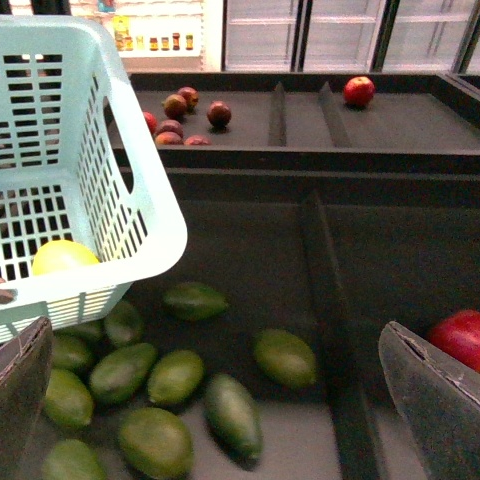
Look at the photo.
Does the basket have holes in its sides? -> Yes, the basket's sides are covered in openings.
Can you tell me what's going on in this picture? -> A gripper is over dark produce bins holding green and reddish fruits, with a pale plastic basket containing a yellow item on the left and shelves in the background.
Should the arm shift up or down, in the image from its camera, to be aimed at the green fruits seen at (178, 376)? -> down
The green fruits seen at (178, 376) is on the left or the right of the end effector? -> left
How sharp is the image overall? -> Somewhat soft and grainy.
